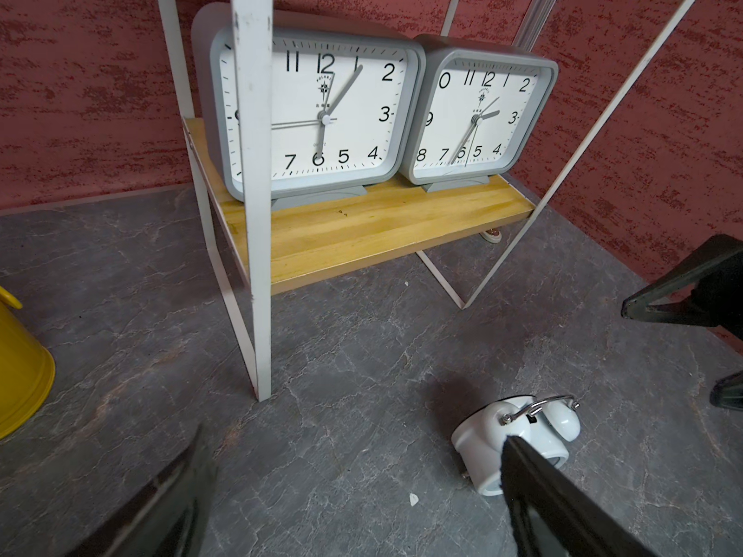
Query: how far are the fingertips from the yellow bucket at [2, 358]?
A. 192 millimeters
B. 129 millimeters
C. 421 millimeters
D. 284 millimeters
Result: D
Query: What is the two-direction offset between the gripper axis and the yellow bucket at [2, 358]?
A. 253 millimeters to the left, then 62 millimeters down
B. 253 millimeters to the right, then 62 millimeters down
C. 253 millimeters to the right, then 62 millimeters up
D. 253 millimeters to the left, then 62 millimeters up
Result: A
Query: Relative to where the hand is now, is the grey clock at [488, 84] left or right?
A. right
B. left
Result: A
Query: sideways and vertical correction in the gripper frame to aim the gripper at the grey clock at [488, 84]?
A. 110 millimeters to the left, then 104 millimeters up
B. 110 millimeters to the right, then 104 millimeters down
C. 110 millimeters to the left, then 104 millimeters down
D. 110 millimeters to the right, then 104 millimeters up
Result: D
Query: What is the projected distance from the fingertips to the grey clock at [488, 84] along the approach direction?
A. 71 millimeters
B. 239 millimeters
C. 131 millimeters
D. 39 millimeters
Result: B
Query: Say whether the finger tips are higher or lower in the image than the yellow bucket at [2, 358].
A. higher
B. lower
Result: B
